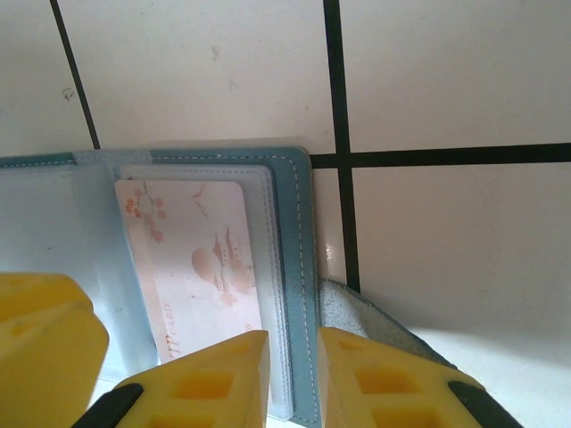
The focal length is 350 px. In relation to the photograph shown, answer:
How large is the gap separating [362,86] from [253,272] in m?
0.07

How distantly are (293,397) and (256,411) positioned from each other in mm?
70

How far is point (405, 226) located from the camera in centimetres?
9.3

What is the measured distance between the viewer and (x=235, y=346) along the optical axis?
80mm

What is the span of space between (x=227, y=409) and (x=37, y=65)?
0.15 m

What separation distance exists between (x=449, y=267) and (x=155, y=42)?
107 mm

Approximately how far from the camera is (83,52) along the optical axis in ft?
0.40

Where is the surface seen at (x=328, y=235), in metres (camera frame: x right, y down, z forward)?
(0.013, 0.005, 0.104)

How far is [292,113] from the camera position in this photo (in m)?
0.10

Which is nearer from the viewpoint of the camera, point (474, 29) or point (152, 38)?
point (474, 29)

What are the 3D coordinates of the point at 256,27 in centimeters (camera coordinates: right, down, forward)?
(-0.8, -5.0, 9.2)

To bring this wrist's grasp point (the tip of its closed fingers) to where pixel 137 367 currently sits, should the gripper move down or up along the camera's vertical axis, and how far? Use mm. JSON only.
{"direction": "down", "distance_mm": 31}

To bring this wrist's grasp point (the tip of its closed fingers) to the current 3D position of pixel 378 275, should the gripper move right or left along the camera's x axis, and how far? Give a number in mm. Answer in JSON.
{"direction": "right", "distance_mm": 25}

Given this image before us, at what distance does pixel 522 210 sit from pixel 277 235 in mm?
63

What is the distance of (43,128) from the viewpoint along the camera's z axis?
0.489 feet

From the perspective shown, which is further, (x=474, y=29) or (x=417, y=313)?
(x=417, y=313)

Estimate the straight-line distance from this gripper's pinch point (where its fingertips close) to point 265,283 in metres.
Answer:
0.03

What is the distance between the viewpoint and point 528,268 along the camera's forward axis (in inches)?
3.25

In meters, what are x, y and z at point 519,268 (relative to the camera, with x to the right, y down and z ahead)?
(0.056, 0.012, 0.083)

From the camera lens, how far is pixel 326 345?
7.8 centimetres

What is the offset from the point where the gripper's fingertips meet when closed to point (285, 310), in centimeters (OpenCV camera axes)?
(-0.2, -0.4, 2.3)

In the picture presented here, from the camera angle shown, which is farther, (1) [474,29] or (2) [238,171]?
(2) [238,171]

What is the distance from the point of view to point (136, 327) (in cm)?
14.9

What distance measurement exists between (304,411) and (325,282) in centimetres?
5.7

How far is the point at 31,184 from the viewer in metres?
0.13
